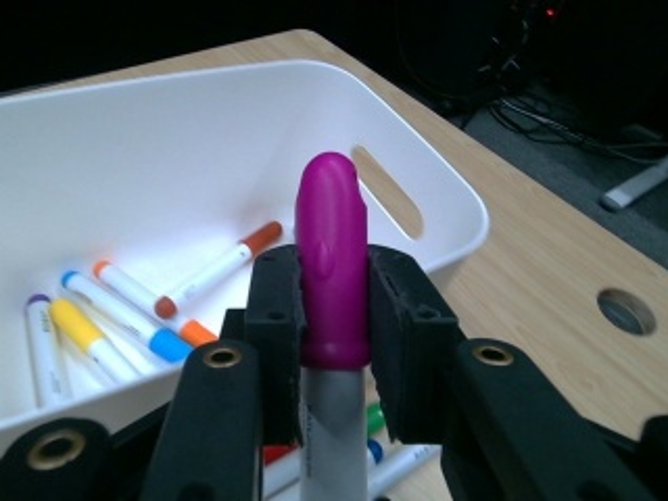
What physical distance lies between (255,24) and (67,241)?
117.2 centimetres

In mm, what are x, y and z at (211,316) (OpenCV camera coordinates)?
(-89, 48, 325)

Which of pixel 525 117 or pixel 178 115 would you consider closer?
pixel 178 115

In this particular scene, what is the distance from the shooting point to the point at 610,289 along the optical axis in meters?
0.43

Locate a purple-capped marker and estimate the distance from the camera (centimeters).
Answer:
(330, 251), 9.5 centimeters

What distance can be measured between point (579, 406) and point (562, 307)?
0.290 feet

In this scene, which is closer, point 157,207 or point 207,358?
point 207,358

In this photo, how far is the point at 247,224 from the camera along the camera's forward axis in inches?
14.74

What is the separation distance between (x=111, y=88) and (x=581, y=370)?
0.38 metres

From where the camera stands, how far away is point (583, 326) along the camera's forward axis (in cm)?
39.3

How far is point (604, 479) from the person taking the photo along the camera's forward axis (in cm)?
4.9

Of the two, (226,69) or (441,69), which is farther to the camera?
(441,69)

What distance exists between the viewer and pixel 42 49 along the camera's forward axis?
93.7cm

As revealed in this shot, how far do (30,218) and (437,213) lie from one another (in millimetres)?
249

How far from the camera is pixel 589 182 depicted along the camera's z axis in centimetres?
170.0

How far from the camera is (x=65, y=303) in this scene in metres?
0.29

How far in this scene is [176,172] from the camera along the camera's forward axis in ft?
1.01

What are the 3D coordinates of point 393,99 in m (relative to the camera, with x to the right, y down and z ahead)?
(0.074, -0.191, 0.581)
